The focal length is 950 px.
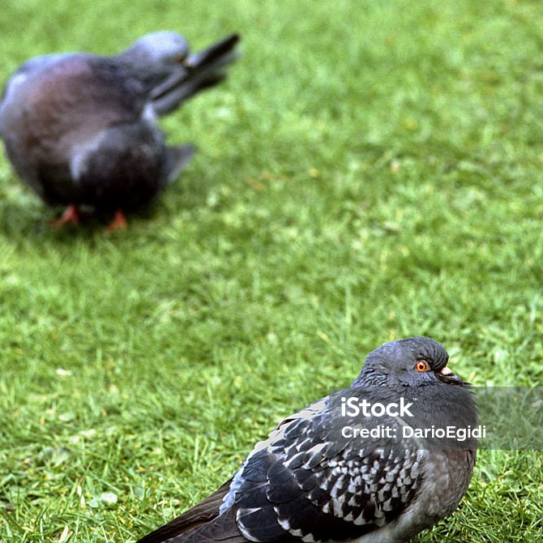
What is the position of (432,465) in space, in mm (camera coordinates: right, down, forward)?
(514, 620, 3036)

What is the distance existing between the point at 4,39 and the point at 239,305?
4.49 meters

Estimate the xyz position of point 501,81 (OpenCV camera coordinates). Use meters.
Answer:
(1.53, -1.27, 6.38)

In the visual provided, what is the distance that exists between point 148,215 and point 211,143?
2.91 feet

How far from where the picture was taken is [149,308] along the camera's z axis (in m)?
5.00

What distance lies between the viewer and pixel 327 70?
6947 millimetres

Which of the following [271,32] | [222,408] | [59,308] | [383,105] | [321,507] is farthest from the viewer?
[271,32]

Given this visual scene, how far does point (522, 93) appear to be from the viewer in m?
6.17

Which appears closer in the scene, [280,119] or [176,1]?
[280,119]

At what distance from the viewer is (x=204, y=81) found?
6.36 meters

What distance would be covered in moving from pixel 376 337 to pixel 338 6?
4.05 metres

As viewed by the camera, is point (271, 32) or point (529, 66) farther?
point (271, 32)

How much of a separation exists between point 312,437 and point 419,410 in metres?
0.37

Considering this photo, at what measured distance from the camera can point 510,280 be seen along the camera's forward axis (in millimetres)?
4643

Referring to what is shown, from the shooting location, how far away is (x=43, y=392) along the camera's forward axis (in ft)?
14.5

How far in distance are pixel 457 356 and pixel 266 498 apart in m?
1.51

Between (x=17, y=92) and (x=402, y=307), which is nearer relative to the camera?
(x=402, y=307)

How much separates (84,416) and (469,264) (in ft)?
6.73

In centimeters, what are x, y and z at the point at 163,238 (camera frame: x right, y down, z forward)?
(-65, -20, 568)

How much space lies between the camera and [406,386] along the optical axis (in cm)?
325

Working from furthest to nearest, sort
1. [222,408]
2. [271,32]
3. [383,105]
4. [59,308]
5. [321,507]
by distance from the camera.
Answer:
[271,32] > [383,105] > [59,308] > [222,408] > [321,507]

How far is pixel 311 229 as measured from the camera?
214 inches

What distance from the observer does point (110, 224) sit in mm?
5925
